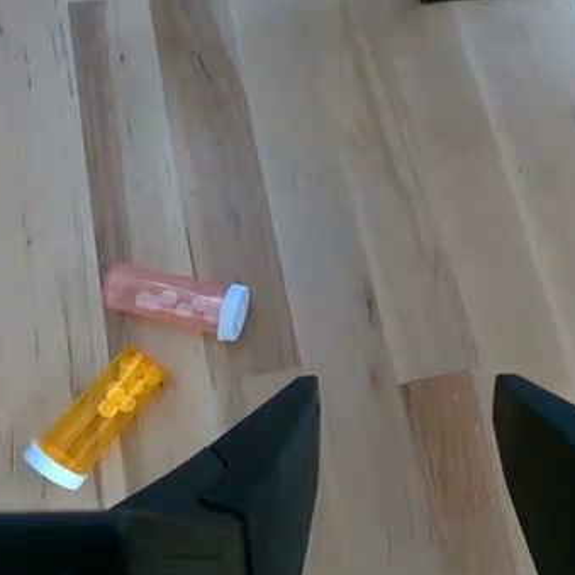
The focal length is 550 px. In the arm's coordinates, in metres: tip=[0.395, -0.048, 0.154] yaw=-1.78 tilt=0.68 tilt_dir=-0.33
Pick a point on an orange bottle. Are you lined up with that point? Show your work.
Orange bottle: at (95, 414)
Going straight down, the gripper lands at: (354, 447)
Offset right in the picture ≈ -0.114 m
Offset up in the picture ≈ 0.012 m
Picture right, in the arm's axes = (cos(yaw), sin(yaw)) = (cos(-1.78), sin(-1.78)) = (-0.208, -0.978)
Picture up, in the arm's axes = (-sin(yaw), cos(yaw)) = (0.978, -0.208)
Move = offset right × picture right + offset up × picture up = -0.114 × (-0.208, -0.978) + 0.012 × (0.978, -0.208) = (0.035, 0.109) m
New position = tip + move = (0.395, -0.048) + (0.035, 0.109) = (0.430, 0.061) m
Length of the move = √(0.035² + 0.109²) = 0.114 m
Lined up (within 0.02 m)? 0.114 ≥ 0.02, so no
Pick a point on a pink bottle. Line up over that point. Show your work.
Pink bottle: at (173, 297)
Going straight down, the gripper lands at: (354, 447)
Offset right in the picture ≈ -0.087 m
Offset up in the picture ≈ 0.066 m
Picture right, in the arm's axes = (cos(yaw), sin(yaw)) = (cos(-1.78), sin(-1.78)) = (-0.208, -0.978)
Picture up, in the arm's axes = (-sin(yaw), cos(yaw)) = (0.978, -0.208)
Move = offset right × picture right + offset up × picture up = -0.087 × (-0.208, -0.978) + 0.066 × (0.978, -0.208) = (0.083, 0.071) m
New position = tip + move = (0.395, -0.048) + (0.083, 0.071) = (0.478, 0.023) m
Length of the move = √(0.083² + 0.071²) = 0.109 m
Already lined up (within 0.02 m)? 0.109 ≥ 0.02, so no
